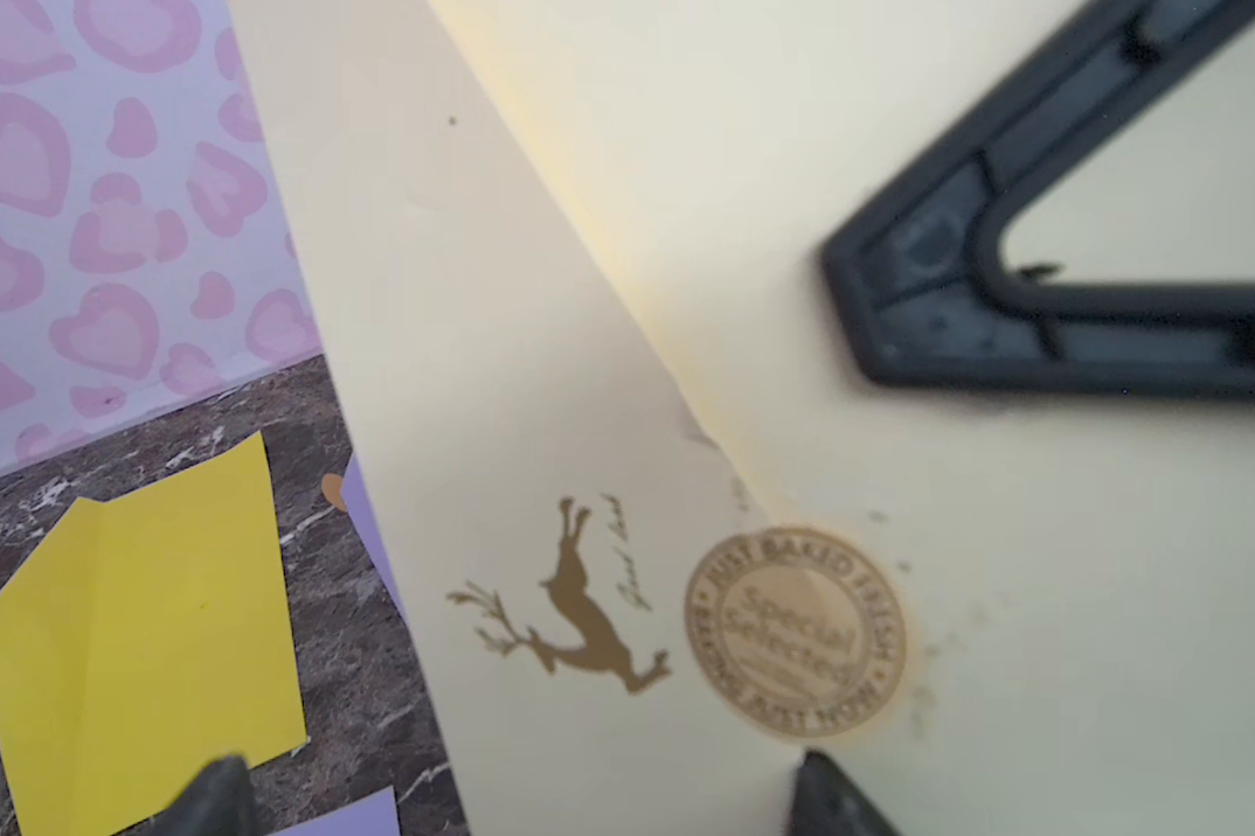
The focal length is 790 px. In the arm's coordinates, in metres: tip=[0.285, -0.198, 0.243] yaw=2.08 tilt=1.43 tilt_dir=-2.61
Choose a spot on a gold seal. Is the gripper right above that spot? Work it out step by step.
Gold seal: pixel (805, 641)
Where the gripper would land: (512, 794)
Gap right in the picture ≈ 0.035 m
Gap up in the picture ≈ 0.003 m
Picture right, in the arm's axes = (cos(yaw), sin(yaw)) = (cos(2.08), sin(2.08)) = (-0.487, 0.873)
Picture up, in the arm's axes = (-sin(yaw), cos(yaw)) = (-0.873, -0.487)
Move = gap right * picture right + gap up * picture up = 0.035 * (-0.487, 0.873) + 0.003 * (-0.873, -0.487) = (-0.020, 0.029) m
Target = tip + move = (0.285, -0.198) + (-0.020, 0.029) = (0.265, -0.169) m
Length of the move = sqrt((-0.020)^2 + 0.029^2) = 0.035 m
Lined up (within 0.02 m)? 0.035 >= 0.02, so no
